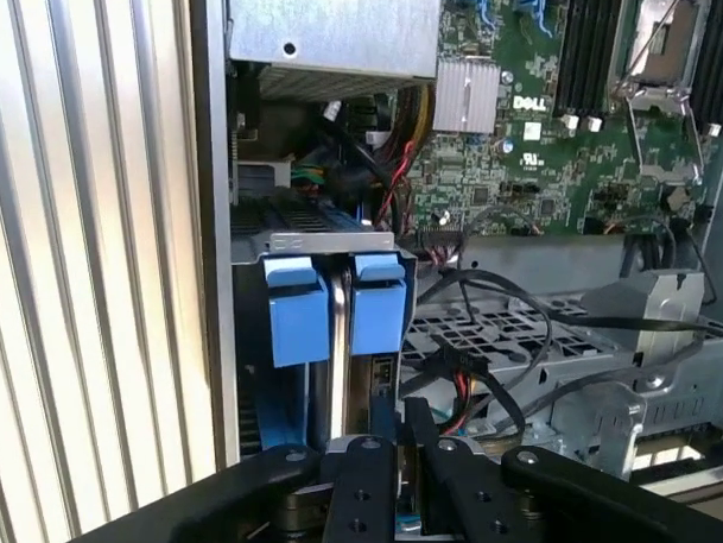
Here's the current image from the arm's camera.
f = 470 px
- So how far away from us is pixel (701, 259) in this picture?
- 40.4 cm.
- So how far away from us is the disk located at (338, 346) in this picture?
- 18.0 cm.
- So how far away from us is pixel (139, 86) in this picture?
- 27.6 cm.
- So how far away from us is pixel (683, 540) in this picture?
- 7.6 cm.
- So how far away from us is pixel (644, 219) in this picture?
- 38.2 cm.
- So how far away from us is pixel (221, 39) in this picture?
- 12.5 cm.
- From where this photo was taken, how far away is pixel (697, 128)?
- 35.9 cm.
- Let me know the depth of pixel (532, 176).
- 33.9 cm.
